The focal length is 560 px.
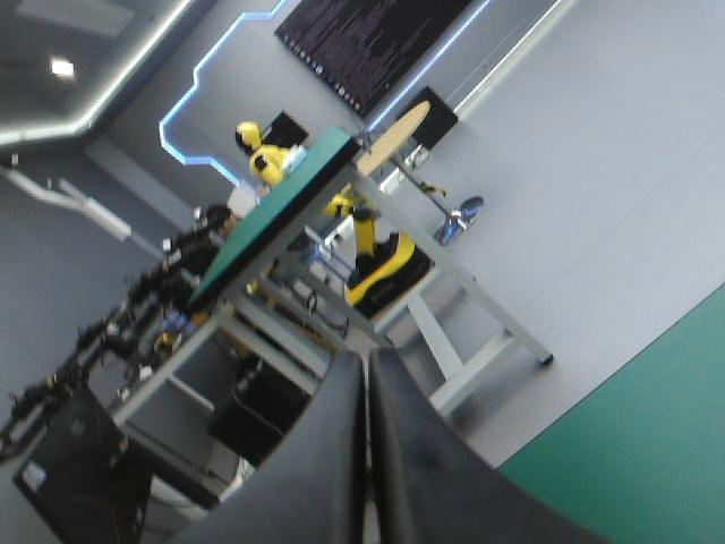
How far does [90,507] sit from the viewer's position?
1224 millimetres

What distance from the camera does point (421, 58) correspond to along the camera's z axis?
5.856 meters

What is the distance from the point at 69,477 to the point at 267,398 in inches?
34.28

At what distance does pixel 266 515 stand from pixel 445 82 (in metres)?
6.020

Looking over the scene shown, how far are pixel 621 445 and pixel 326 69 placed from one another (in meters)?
5.699

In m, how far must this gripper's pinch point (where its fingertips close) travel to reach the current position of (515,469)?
0.529

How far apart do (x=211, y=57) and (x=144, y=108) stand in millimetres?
867

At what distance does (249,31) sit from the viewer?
5.762 m

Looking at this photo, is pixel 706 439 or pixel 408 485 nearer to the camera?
pixel 408 485

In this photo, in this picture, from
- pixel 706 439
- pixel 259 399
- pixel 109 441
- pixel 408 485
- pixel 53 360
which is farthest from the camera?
pixel 53 360

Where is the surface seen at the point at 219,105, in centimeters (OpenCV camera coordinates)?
(-145.0, -144.5, 587.1)

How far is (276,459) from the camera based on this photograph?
0.076 m

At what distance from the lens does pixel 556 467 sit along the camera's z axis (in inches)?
21.62

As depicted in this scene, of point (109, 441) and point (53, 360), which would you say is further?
point (53, 360)

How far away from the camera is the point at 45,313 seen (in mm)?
3550

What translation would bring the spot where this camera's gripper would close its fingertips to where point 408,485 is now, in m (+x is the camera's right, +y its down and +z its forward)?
(0.005, -0.001, -0.050)

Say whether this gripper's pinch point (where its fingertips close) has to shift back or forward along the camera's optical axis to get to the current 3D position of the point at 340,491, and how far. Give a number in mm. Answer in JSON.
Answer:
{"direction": "back", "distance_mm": 51}

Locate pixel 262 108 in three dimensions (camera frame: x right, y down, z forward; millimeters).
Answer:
(-1009, -1433, 5910)

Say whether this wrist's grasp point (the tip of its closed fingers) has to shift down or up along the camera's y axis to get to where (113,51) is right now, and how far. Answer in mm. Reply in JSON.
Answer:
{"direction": "up", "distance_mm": 1764}

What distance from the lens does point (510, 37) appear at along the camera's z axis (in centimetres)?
571.0

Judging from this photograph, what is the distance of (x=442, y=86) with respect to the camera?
576.8cm

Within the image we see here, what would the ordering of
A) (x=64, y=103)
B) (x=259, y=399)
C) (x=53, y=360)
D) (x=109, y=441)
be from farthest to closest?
(x=64, y=103) → (x=53, y=360) → (x=259, y=399) → (x=109, y=441)

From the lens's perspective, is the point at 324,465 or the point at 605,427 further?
the point at 605,427

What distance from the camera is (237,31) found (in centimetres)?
575.1

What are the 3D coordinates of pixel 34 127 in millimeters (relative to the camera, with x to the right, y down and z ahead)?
(-2592, -936, 4538)

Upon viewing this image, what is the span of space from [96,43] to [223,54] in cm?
128.7

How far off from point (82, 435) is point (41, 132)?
4076mm
